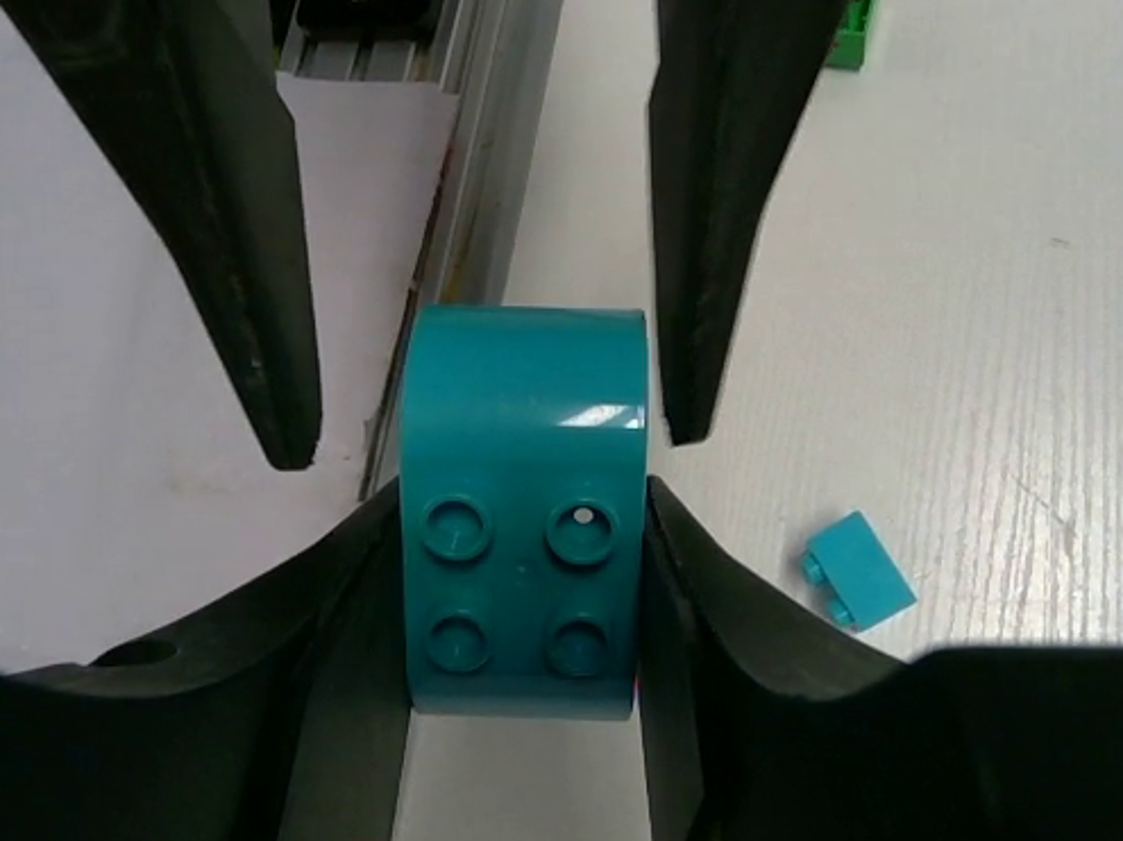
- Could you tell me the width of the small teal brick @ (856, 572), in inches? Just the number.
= 0.9
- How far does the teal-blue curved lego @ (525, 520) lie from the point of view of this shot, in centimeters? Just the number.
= 11.4
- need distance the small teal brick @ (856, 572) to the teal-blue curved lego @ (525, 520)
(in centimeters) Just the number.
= 18.3
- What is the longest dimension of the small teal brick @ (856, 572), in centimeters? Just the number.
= 3.2
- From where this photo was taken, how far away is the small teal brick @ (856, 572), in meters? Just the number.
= 0.268
